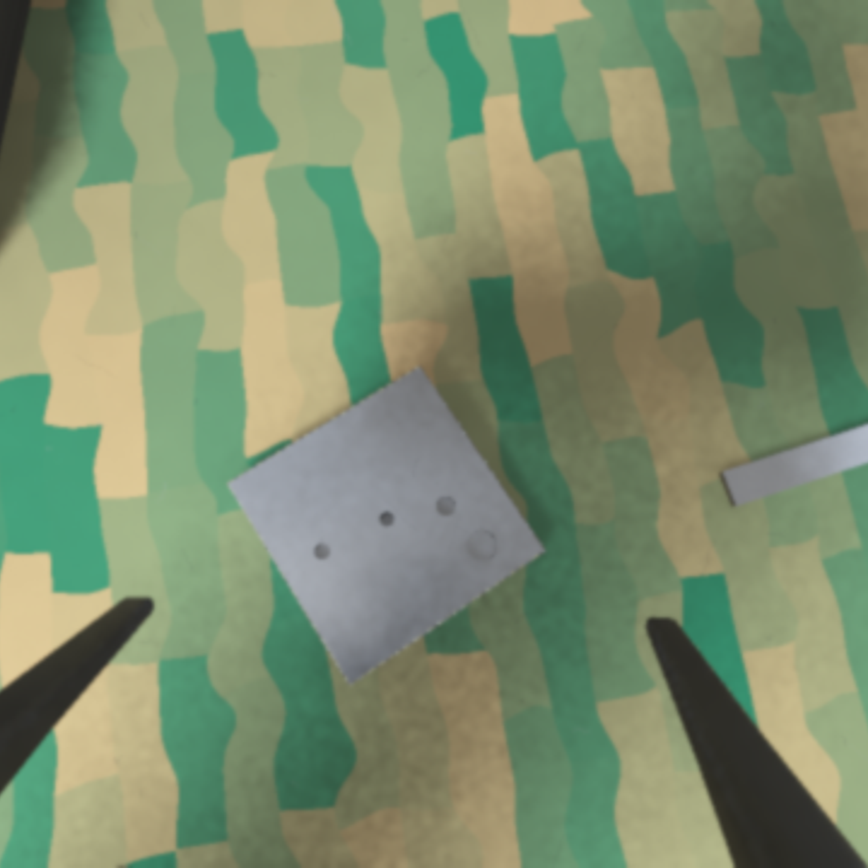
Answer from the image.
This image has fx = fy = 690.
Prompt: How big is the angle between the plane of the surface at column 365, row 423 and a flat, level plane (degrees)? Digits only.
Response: 0

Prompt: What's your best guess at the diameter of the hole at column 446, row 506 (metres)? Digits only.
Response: 0.007

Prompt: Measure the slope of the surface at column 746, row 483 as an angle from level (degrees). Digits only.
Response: 0

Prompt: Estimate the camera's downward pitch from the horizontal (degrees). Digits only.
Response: 77

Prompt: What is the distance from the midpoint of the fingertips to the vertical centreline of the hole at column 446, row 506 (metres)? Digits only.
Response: 0.036

